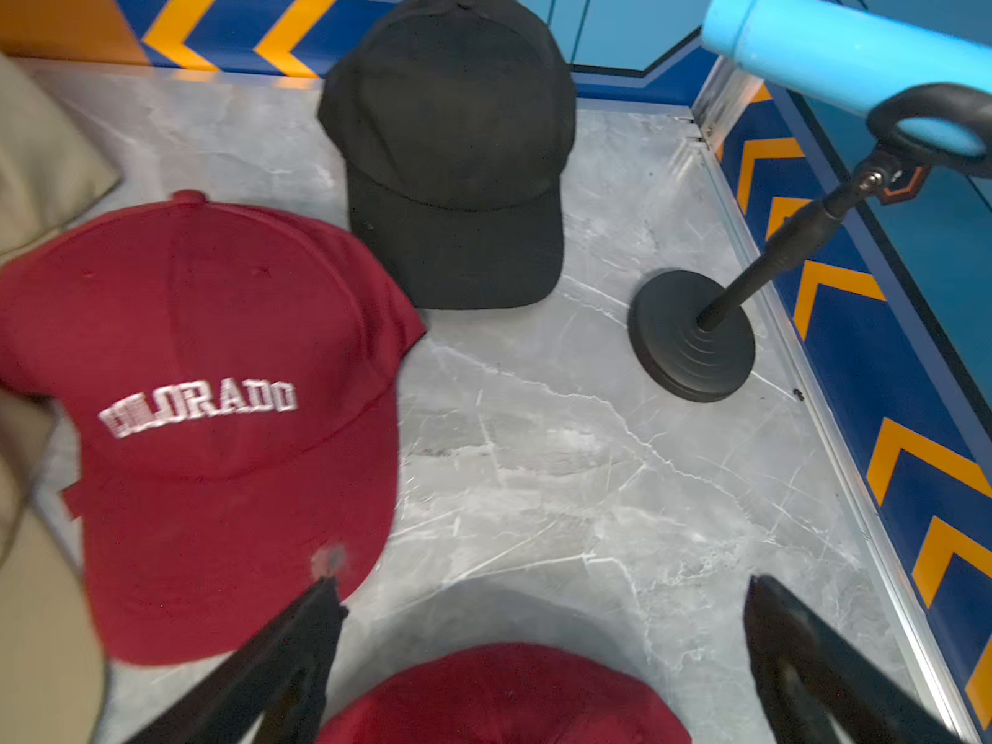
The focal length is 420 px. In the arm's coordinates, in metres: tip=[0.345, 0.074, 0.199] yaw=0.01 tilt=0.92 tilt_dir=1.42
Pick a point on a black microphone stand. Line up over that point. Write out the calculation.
Black microphone stand: pixel (692, 335)
Where the gripper would land: (484, 584)
Gap right in the picture: about 0.159 m
Gap up in the picture: about 0.173 m
Picture right, in the arm's axes = (cos(yaw), sin(yaw)) = (cos(0.01), sin(0.01)) = (1.000, 0.010)
Picture up, in the arm's axes = (-sin(yaw), cos(yaw)) = (-0.010, 1.000)
Move = gap right * picture right + gap up * picture up = 0.159 * (1.000, 0.010) + 0.173 * (-0.010, 1.000) = (0.157, 0.175) m
Target = tip + move = (0.345, 0.074) + (0.157, 0.175) = (0.502, 0.249) m
Length of the move = sqrt(0.157^2 + 0.175^2) = 0.235 m
Lined up before the move (within 0.02 m)? 0.235 >= 0.02, so no
